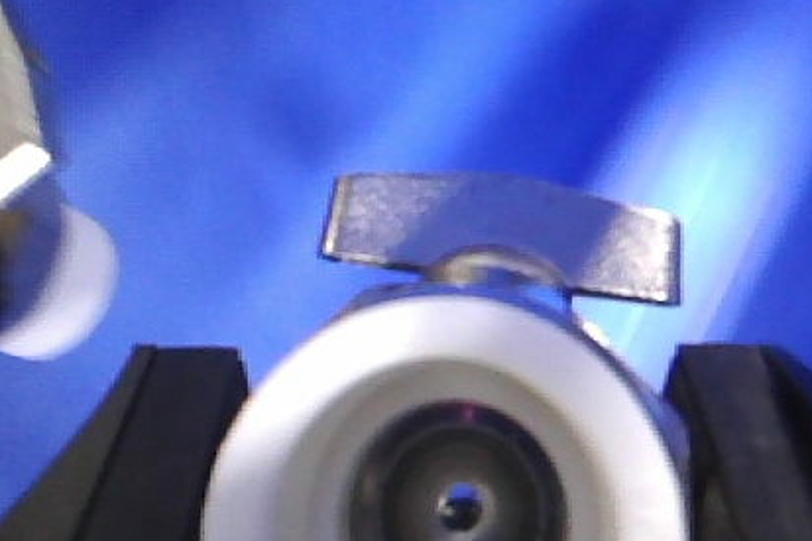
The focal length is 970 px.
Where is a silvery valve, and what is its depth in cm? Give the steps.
Position in the image: (453, 469)
Edges: (240, 414), (671, 414)
Apparent size = 671 - 240 = 431 px
Physical size: about 4.0 cm
Depth = focal length * physical size / apparent size = 970 * 4.0 / 431 = 9.0 cm
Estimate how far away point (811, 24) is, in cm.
38.9
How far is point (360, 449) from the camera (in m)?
0.092
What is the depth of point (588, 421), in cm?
8.9
